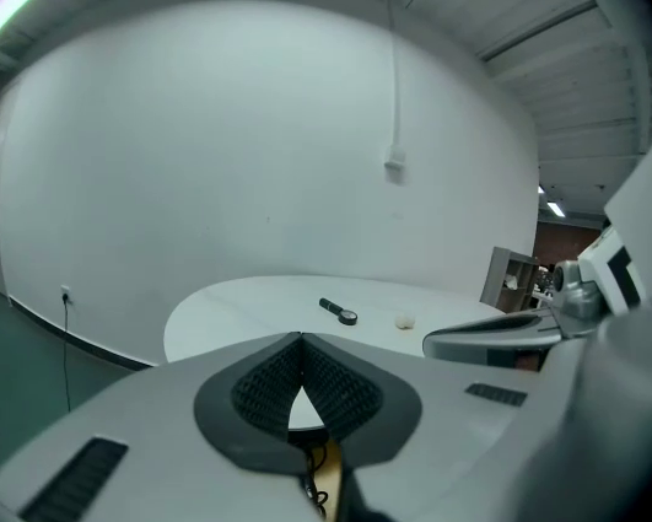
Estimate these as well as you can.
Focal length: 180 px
depth of point (366, 112)
70.1 centimetres.

What depth does the camera see point (373, 273) at?
88.4 centimetres.

Guess how far point (157, 273) is from the lens.
61.8 centimetres.

I want to know how far point (429, 114) is from the camera.
79.1 centimetres.

distance from point (157, 273) to point (273, 187)?
63.5 centimetres.

Of point (273, 187) and point (190, 323), is the latter farther from the camera? Answer yes or no.
No.

Quick one: depth of point (316, 145)?
67.9 centimetres.

Please give distance of point (429, 114) from point (316, 145).
70.6 centimetres.

